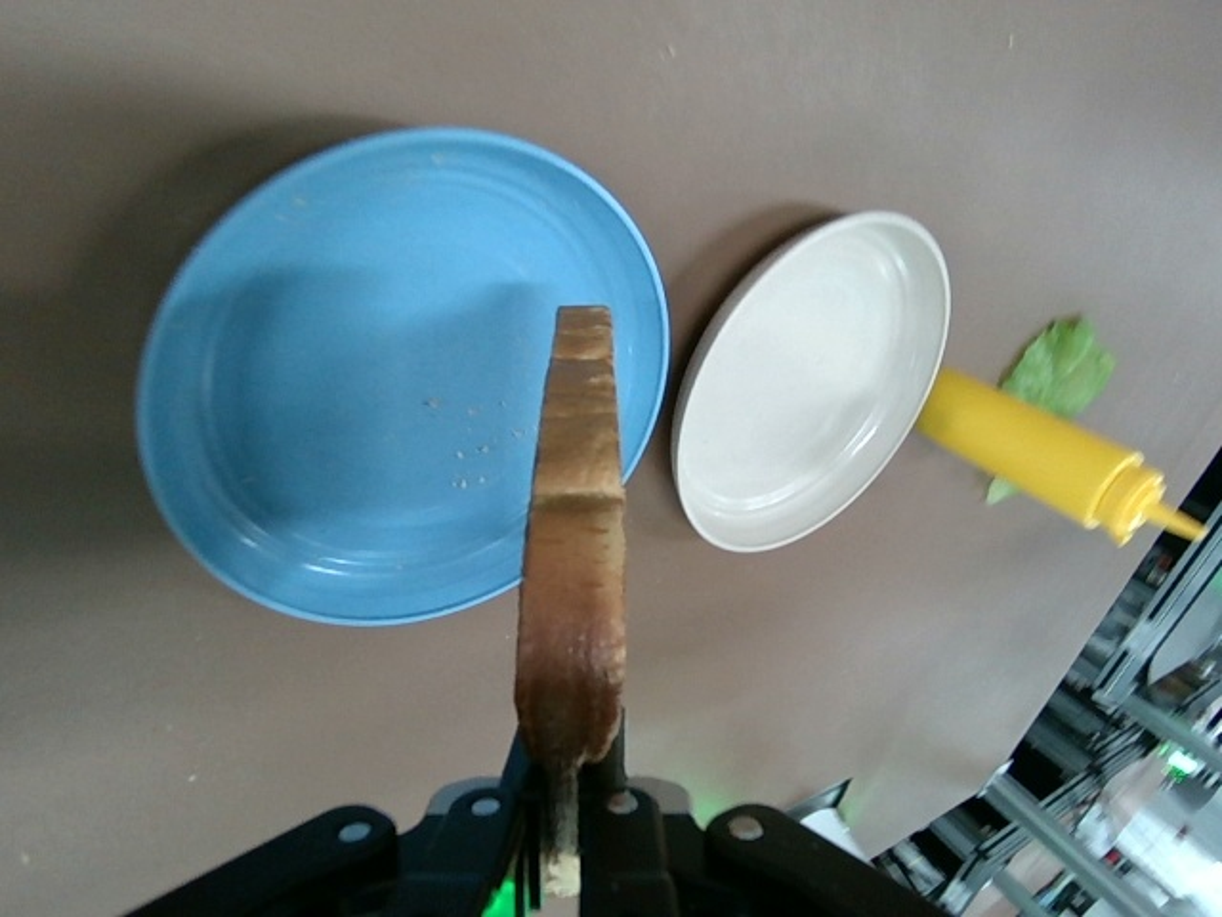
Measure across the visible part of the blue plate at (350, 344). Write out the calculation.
True size ≈ 19.2 cm
Edge pixels: (204, 564), (592, 182)
Size in pixels = sqrt((592 - 204)^2 + (564 - 182)^2) = 544 px
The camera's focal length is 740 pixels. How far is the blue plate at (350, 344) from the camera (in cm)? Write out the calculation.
Distance from the camera = focal length * true size / size in pixels = 740 * 19.2 / 544 = 26.1 cm
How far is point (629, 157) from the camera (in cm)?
29.6
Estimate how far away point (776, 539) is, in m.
0.456
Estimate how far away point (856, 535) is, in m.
0.561
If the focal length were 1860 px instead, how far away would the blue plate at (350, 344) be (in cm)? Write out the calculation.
Distance from the camera = focal length * true size / size in pixels = 1860 * 19.2 / 544 = 65.6 cm
